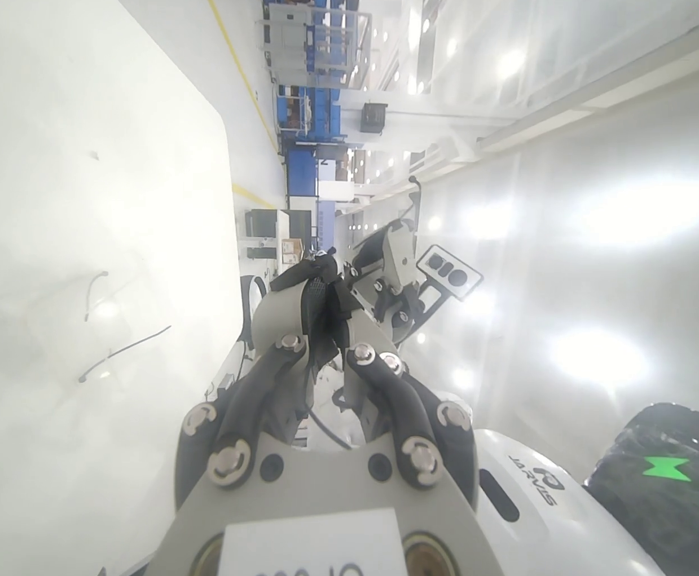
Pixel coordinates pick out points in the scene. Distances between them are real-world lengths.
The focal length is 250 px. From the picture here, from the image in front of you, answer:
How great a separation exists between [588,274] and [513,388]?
2045 mm

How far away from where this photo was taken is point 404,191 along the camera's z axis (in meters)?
6.800

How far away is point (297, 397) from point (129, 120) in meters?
0.406

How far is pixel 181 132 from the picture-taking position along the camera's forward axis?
41.3 cm

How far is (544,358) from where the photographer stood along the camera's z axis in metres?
3.920

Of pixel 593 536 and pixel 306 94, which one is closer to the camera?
pixel 593 536

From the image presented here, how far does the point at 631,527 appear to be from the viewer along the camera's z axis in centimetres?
40.2

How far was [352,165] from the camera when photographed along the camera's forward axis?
6407 millimetres

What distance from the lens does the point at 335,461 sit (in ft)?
0.204

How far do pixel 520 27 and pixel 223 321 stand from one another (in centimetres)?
573.8

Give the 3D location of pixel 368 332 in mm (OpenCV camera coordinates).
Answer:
(7, 18, 104)

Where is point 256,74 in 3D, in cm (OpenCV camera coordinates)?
(-131.9, -300.3, 346.0)

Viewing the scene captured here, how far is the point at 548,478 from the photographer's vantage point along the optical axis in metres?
0.376

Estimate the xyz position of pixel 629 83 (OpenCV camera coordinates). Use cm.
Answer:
(286.8, -211.6, 282.3)

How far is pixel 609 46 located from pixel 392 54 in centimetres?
352.0

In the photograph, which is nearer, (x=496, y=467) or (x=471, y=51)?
(x=496, y=467)

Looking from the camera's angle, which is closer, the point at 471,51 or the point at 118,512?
the point at 118,512

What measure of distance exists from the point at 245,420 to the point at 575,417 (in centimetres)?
490.0

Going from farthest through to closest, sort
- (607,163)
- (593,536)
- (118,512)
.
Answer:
(607,163)
(593,536)
(118,512)

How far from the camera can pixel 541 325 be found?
3.969 m

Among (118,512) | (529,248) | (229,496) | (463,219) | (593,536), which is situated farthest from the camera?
(463,219)

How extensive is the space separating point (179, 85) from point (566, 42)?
5.080m

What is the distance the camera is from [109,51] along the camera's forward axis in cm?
26.0
